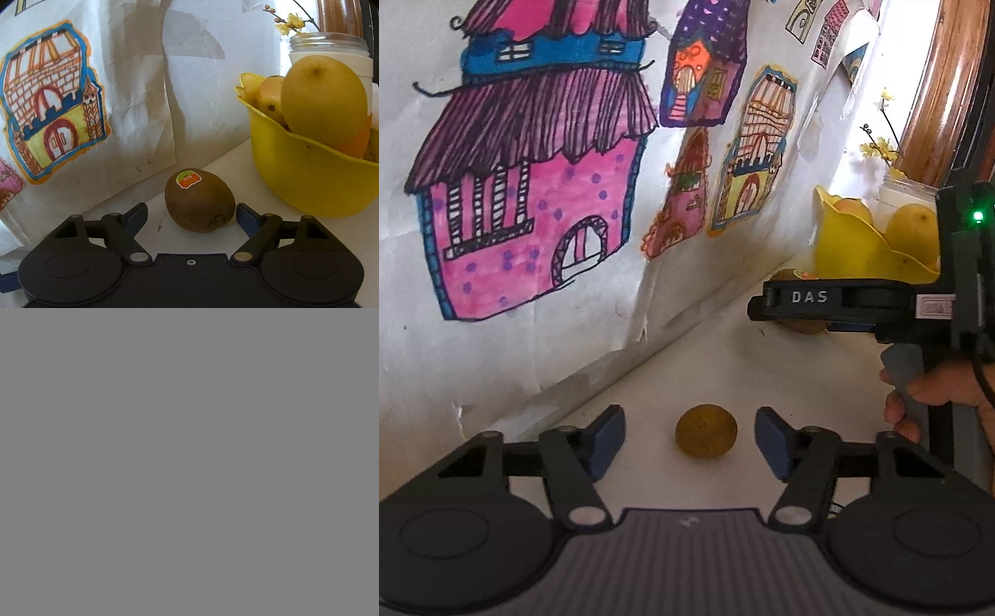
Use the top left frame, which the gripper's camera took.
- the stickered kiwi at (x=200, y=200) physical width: 5.2 centimetres
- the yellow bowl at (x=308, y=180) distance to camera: 10.6 centimetres
